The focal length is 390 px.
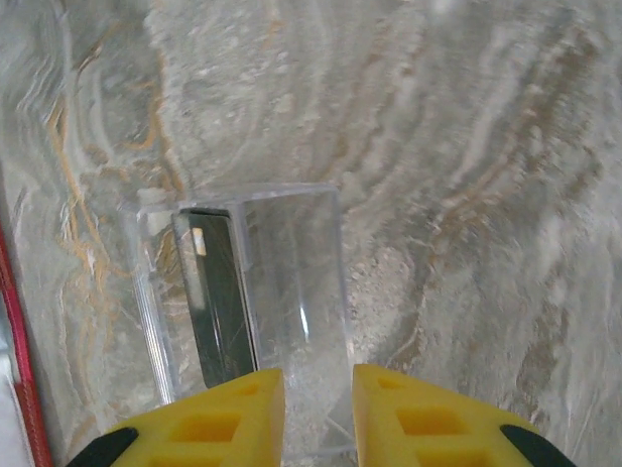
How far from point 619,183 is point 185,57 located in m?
0.255

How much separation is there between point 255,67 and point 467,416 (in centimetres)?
16.4

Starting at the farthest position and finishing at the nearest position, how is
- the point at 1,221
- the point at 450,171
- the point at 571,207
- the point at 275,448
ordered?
the point at 571,207, the point at 450,171, the point at 1,221, the point at 275,448

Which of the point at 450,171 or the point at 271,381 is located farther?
the point at 450,171

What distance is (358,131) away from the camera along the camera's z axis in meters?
0.194

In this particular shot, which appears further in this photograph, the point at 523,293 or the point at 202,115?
the point at 523,293

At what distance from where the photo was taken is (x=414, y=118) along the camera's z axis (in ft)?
0.656

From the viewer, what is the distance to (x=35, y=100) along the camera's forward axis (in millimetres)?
162

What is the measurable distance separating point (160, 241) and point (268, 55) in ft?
0.322

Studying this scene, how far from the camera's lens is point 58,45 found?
161 millimetres

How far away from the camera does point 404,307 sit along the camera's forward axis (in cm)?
21.5

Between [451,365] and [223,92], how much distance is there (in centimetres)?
19.3

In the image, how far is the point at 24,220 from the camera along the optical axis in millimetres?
168

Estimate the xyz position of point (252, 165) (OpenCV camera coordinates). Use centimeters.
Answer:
(-2.7, -3.2, 18.5)

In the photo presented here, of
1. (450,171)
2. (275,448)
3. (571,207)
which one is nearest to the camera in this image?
(275,448)

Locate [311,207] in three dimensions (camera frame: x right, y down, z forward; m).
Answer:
(0.000, -0.013, 0.195)

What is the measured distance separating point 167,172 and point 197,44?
0.188 feet

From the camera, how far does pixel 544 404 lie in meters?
0.250

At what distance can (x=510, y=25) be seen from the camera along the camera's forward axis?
20.4 centimetres

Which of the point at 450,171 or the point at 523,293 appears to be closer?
the point at 450,171

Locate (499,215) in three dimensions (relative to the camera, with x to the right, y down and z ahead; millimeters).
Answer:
(106, -10, 220)

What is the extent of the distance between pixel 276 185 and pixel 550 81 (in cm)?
16.3

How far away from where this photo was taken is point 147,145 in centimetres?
17.4
